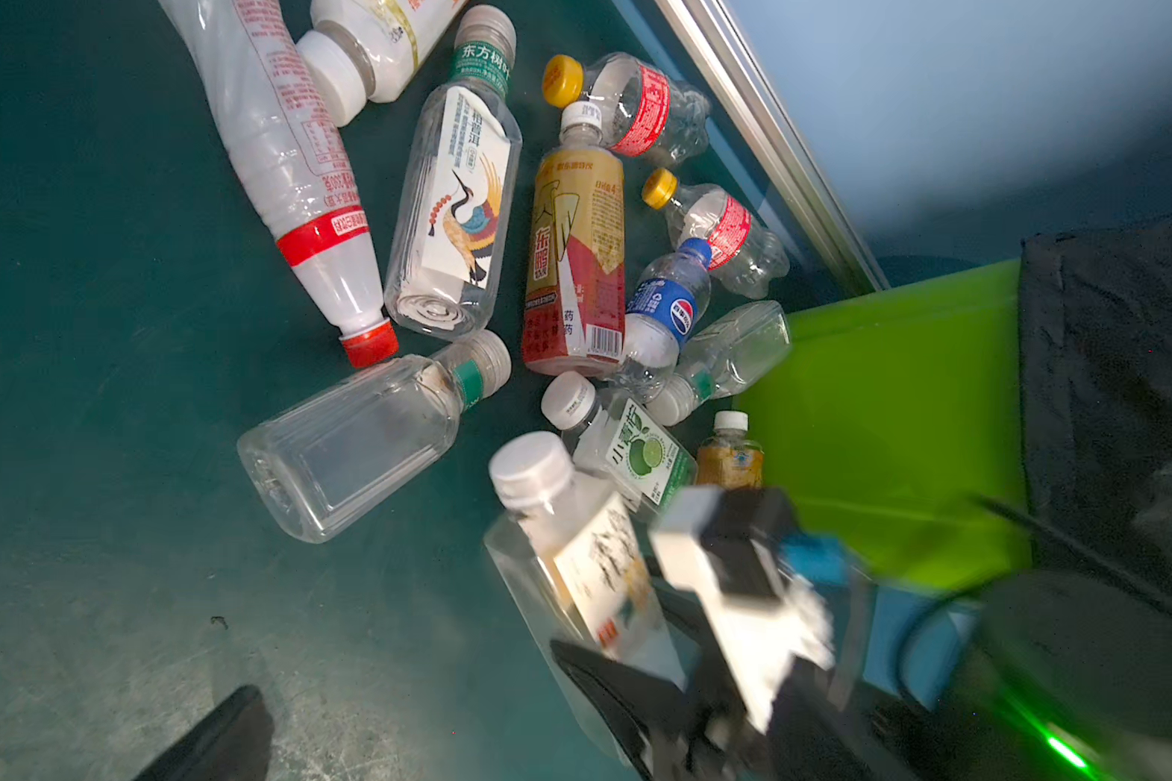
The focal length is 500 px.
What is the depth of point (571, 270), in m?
0.332
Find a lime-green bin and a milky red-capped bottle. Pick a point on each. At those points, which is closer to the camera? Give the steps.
Lime-green bin: pixel (897, 403), depth: about 40.4 cm
Milky red-capped bottle: pixel (276, 156), depth: about 24.0 cm
Compare the depths: 24.0 < 40.4
Closer: milky red-capped bottle
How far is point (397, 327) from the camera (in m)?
0.328
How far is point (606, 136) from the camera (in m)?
0.374
